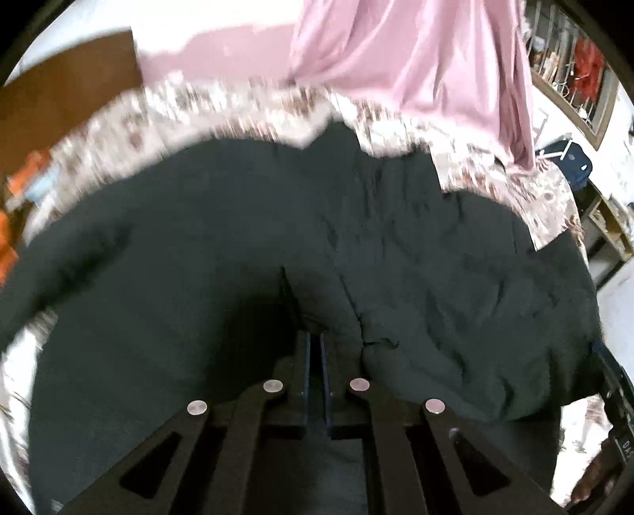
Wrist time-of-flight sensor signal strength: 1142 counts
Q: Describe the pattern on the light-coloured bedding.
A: It has a floral-looking print in brownish and reddish tones on a pale background.
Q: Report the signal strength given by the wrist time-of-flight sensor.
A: The wrist time-of-flight sensor's signal strength is 1142 counts.
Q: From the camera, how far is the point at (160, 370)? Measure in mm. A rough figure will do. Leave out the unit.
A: 134
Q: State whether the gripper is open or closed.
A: The gripper is almost fully closed, with only a narrow gap between its fingertips.
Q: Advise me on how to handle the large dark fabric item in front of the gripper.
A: Pinch it gently by an edge or fold and lift slowly so it doesn't snag or drag the bedding beneath it.
